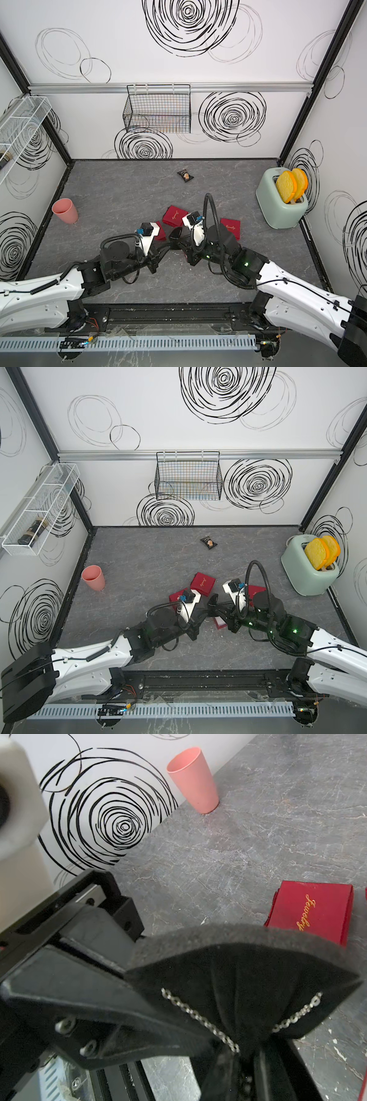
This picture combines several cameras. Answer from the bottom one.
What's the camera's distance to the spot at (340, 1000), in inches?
Its depth is about 3.0 in.
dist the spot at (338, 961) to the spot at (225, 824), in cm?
Close to 47.0 cm.
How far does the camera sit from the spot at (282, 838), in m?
0.396 m or so.
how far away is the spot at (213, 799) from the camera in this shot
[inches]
The camera is 21.0 in from the spot at (213, 799).
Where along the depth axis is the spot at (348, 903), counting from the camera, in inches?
The camera is 9.8 in from the spot at (348, 903).
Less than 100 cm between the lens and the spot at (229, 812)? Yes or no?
yes
